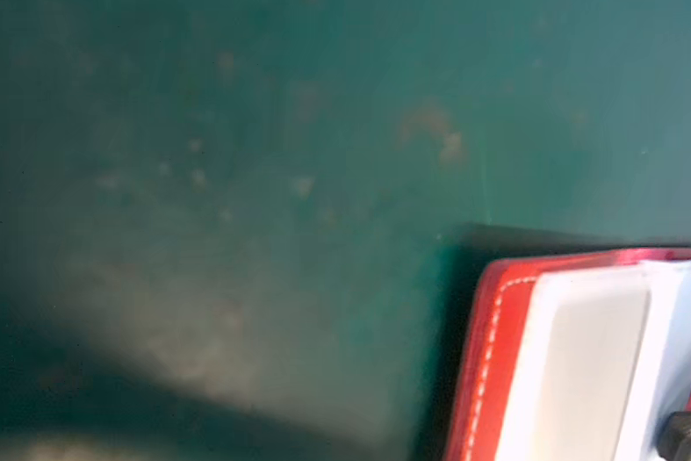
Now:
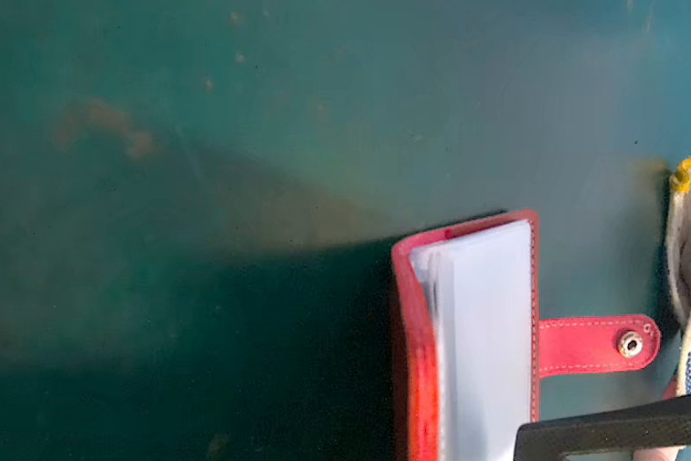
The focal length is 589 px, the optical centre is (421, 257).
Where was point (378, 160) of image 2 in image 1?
[609, 172]
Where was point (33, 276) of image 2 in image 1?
[357, 267]
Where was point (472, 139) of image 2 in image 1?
[682, 154]
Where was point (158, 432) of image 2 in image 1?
[408, 419]
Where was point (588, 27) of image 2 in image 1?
out of view
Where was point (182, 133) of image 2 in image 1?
[480, 138]
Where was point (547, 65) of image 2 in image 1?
out of view
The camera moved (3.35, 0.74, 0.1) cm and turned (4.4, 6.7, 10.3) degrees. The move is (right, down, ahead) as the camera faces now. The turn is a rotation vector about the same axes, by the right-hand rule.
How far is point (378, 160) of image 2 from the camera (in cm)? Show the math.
Match in image 1: (609, 172)
Lens distortion: small
Corrected for the turn = (609, 172) rotated by (-4.4, -6.7, -10.3) degrees = (521, 194)
Disparity in x = 521 - 378 = 143 px
Pixels from centre = 521 - 421 = 100 px
Depth = (focal length * move right - pixels from centre * move ahead) / disparity = (589 * 3.35 - 100 * 0.1) / 143 = (1973.15 - 10) / 143 = 1963.15 / 143 = 13.7 cm
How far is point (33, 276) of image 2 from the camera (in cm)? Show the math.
Match in image 1: (357, 267)
Lens distortion: small
Corrected for the turn = (357, 267) rotated by (-4.4, -6.7, -10.3) degrees = (293, 331)
Disparity in x = 293 - 33 = 260 px
Pixels from centre = 293 - 421 = -128 px
Depth = (focal length * move right - pixels from centre * move ahead) / disparity = (589 * 3.35 - (-128) * 0.1) / 260 = (1973.15 - (-12.8)) / 260 = 1985.95 / 260 = 7.6 cm
